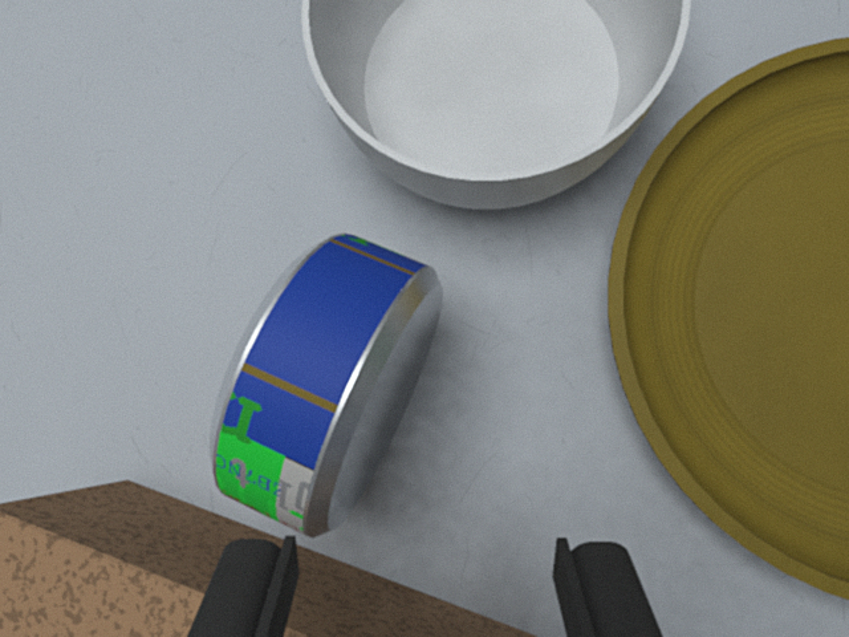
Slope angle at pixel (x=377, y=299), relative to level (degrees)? ~35 deg
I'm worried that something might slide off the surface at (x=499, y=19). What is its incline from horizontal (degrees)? ~0 deg
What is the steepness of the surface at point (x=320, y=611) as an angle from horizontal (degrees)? ~90 deg
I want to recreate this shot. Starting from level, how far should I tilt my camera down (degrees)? ~80 deg
